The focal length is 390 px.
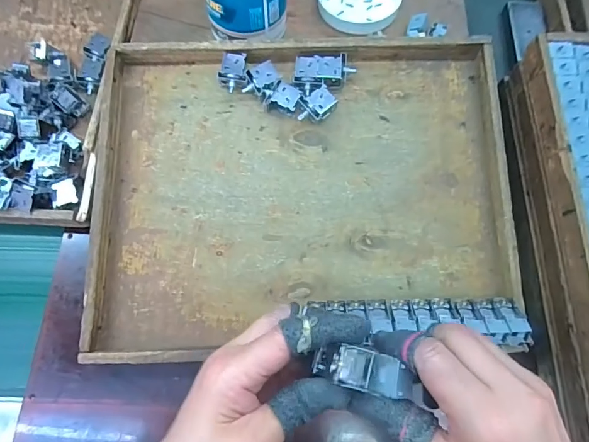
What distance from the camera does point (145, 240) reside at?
475 mm

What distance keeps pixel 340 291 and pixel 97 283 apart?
0.930 ft

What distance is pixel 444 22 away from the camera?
54.9 cm

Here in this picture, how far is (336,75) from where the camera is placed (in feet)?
1.61

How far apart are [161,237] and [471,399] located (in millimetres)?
385

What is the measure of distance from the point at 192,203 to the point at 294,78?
205 millimetres

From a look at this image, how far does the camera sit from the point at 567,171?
41.2 centimetres

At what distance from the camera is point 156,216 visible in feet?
1.58

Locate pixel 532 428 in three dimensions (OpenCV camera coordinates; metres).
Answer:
(0.114, 0.100, 0.186)

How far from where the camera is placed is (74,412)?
0.43m

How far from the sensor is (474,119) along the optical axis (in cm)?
50.2

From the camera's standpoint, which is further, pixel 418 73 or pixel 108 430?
pixel 418 73

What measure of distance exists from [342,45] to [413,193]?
21.2 centimetres

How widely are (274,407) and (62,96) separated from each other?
49.1 centimetres

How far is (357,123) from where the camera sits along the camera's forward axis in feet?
1.66

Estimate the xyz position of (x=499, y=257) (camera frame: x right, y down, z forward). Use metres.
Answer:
(0.248, 0.044, 0.466)

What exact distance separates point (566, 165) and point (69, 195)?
0.58 m

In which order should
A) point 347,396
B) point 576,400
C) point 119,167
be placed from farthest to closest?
point 119,167
point 576,400
point 347,396

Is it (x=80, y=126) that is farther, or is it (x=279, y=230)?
(x=80, y=126)

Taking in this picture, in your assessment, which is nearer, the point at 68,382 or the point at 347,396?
the point at 347,396

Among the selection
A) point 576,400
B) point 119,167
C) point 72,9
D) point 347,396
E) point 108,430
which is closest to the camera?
point 347,396

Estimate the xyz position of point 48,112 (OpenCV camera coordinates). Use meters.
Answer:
(-0.322, -0.142, 0.506)

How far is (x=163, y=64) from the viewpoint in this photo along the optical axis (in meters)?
0.52
